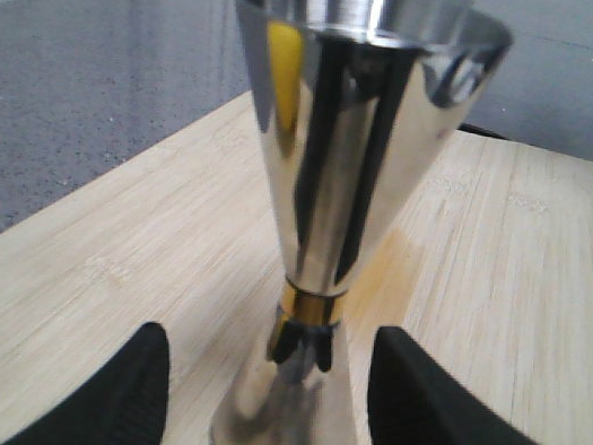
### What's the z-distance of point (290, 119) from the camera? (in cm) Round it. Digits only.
9

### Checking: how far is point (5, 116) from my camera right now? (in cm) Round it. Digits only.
33

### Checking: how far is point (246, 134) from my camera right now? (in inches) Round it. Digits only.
13

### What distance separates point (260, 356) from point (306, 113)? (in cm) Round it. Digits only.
7

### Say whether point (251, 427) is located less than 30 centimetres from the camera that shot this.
yes

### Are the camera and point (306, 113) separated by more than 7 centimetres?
yes

